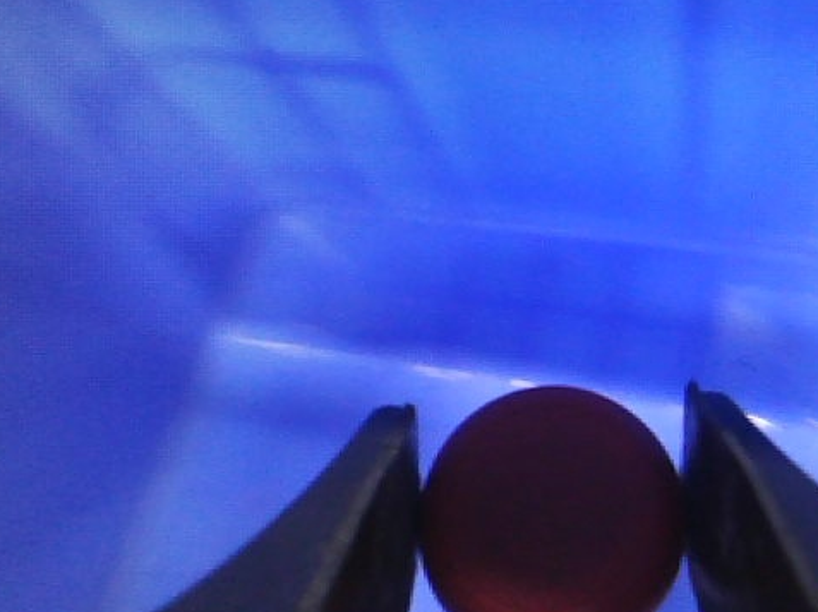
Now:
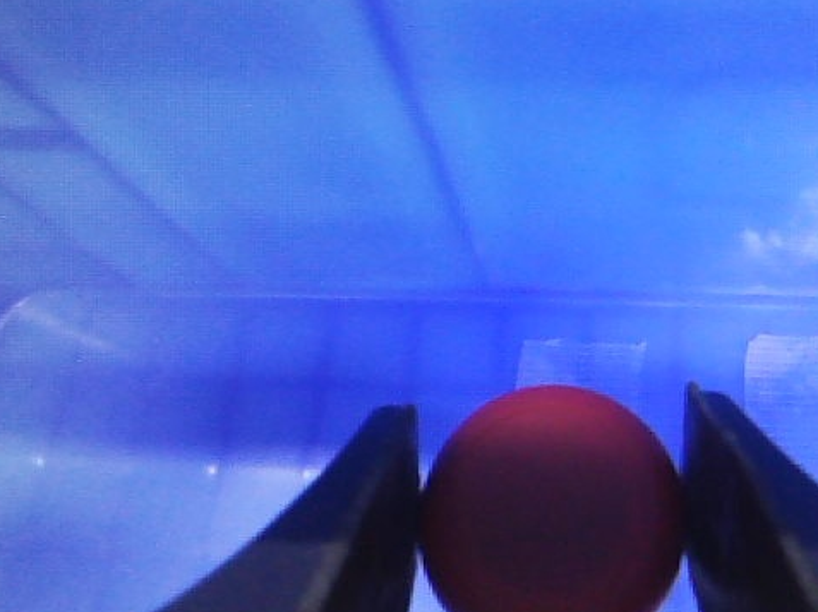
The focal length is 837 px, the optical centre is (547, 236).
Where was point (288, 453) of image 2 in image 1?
[484, 358]
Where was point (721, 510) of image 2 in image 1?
on the gripper
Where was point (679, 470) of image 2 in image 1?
on the gripper
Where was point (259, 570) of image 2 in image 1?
on the gripper
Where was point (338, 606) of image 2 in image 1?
on the gripper
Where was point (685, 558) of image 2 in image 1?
on the gripper
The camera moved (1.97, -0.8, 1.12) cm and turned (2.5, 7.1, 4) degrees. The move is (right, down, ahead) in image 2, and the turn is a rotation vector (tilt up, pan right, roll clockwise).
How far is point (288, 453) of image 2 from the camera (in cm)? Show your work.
Same point in image 1: (484, 358)
Lens distortion: small
Without the rotation = (484, 358) rotated by (-2.5, -7.1, -4) degrees = (388, 406)
Parallax in x = 388 − 288 = 100 px
Pixels from centre = 388 − 547 = -159 px
Depth = (focal length × move right − pixels from centre × move ahead) ÷ parallax = (837 × 1.97 − (-159) × 1.12) ÷ 100 = (1648.89 − (-178.08)) ÷ 100 = 1826.97 ÷ 100 = 18.3 cm
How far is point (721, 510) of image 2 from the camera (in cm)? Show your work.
Same point in image 1: it moves with the camera, so can't triangulate
Depth ≈ 9.5 cm
